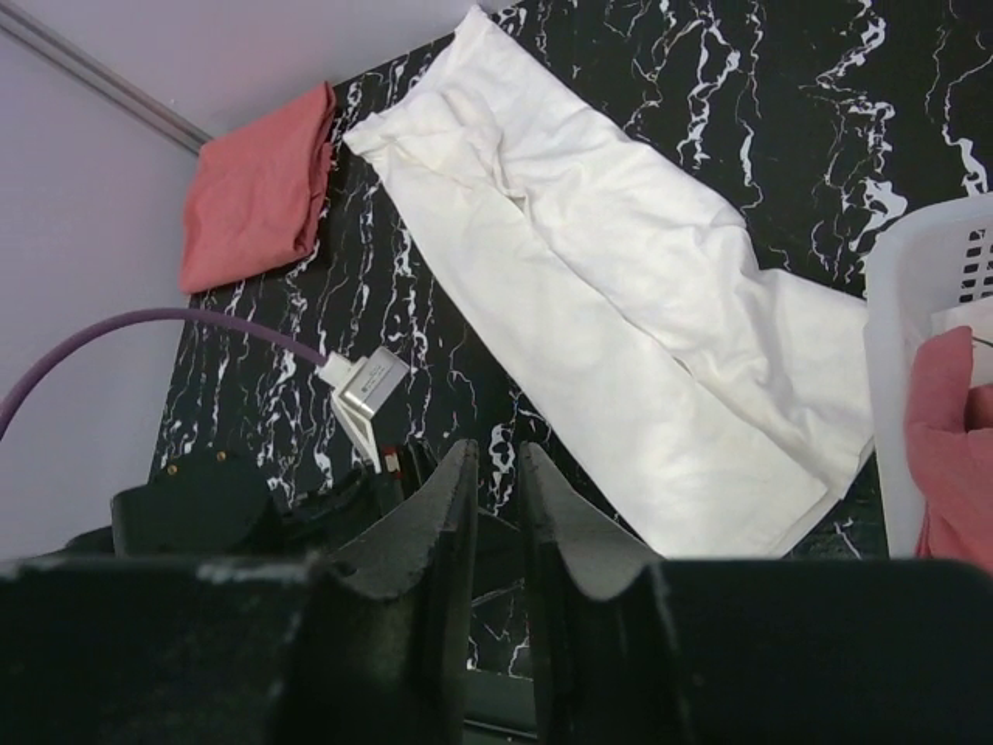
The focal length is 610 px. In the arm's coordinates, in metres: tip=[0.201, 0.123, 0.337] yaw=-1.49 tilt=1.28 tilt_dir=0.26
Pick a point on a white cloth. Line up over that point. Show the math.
White cloth: pixel (698, 376)
Spot straight below the gripper: (746, 552)
Gap right in the image: about -0.015 m
Gap up in the image: about 0.127 m
Image right, in the arm's axes = (cos(yaw), sin(yaw)) = (cos(-1.49), sin(-1.49)) = (0.081, -0.997)
Image up, in the arm's axes = (-sin(yaw), cos(yaw)) = (0.997, 0.081)
Move = gap right * image right + gap up * image up = -0.015 * (0.081, -0.997) + 0.127 * (0.997, 0.081) = (0.125, 0.025) m
Goal = tip + move = (0.201, 0.123) + (0.125, 0.025) = (0.326, 0.148) m
Distance to move = sqrt(0.125^2 + 0.025^2) = 0.127 m
Lined up already (within 0.02 m)? 0.127 >= 0.02, so no
